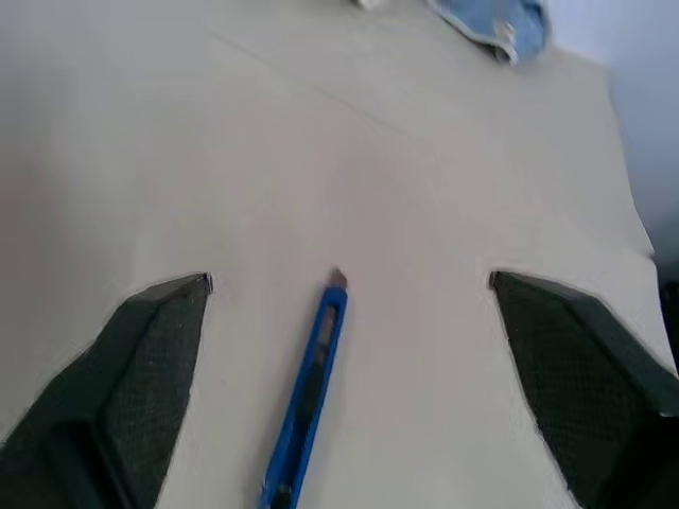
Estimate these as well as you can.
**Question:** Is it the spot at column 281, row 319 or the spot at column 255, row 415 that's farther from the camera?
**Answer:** the spot at column 281, row 319

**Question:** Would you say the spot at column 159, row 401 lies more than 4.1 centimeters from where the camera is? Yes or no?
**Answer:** yes

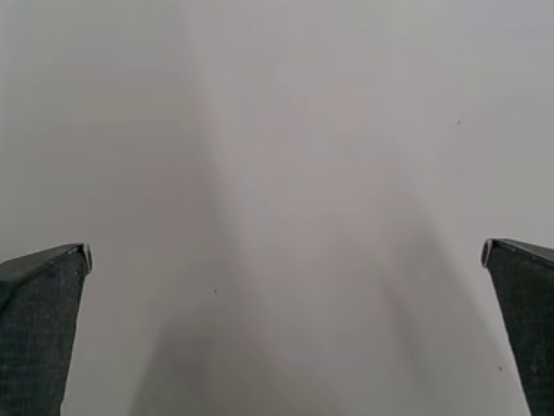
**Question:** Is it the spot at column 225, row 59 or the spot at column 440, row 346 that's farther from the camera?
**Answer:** the spot at column 225, row 59

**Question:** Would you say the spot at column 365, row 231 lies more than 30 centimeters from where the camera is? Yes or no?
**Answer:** no

